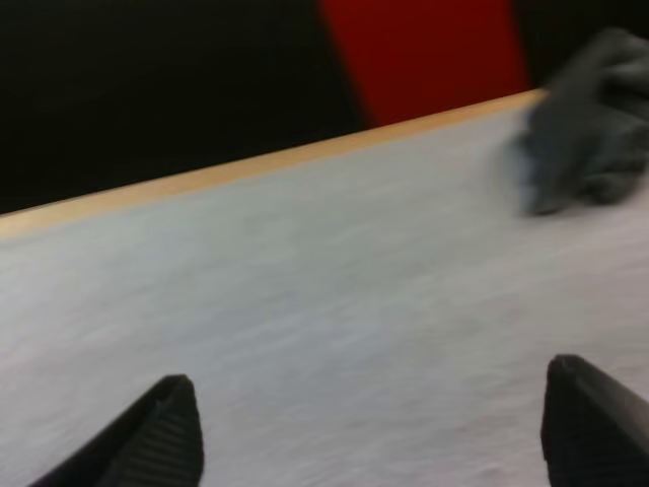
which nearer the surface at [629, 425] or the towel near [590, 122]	The surface at [629, 425].
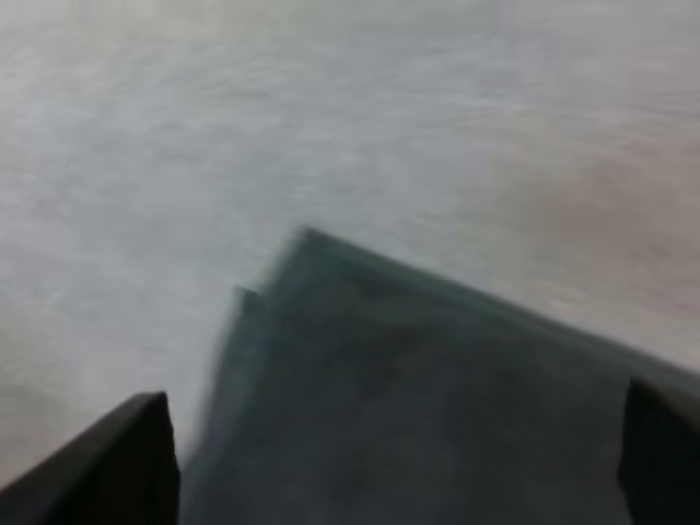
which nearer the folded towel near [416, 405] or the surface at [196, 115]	The folded towel near [416, 405].
